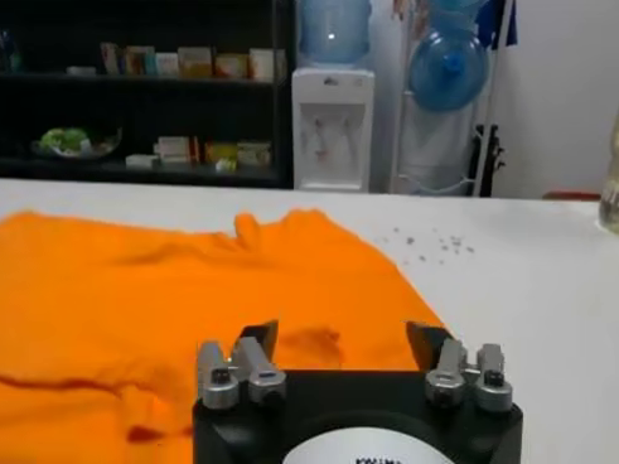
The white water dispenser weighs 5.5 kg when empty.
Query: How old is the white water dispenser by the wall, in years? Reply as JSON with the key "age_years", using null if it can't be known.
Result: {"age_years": null}
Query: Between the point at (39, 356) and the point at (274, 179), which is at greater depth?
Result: the point at (274, 179)
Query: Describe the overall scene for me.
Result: A robot gripper is over a white table with a bright piece of orange fabric spread across it. Behind the table are dark shelves holding small boxes, a white water dispenser with a bottle on top, and a rack with large blue water bottles.
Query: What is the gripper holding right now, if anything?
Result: The gripper's jaws are open and it doesn't appear to be holding anything.
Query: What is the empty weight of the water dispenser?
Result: 5.5 kg
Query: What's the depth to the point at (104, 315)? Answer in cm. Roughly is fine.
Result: 36 cm
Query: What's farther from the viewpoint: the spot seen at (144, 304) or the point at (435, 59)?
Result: the point at (435, 59)
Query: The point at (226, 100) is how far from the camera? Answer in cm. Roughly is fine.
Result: 189 cm
